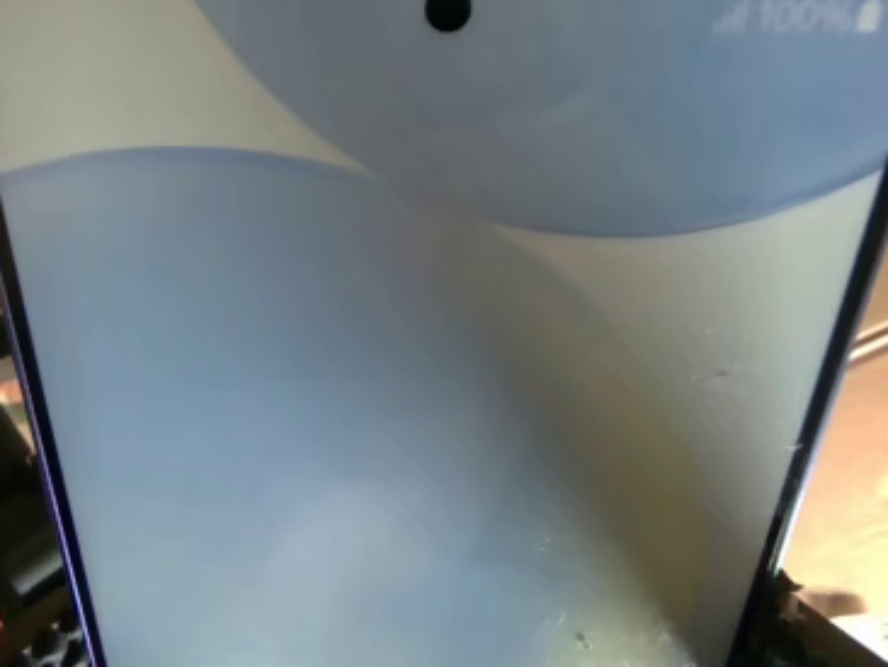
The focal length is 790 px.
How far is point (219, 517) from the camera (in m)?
0.082
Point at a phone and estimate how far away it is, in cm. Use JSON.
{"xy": [437, 187], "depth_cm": 6.5}
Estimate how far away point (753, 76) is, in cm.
6.0
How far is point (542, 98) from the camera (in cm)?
6.2
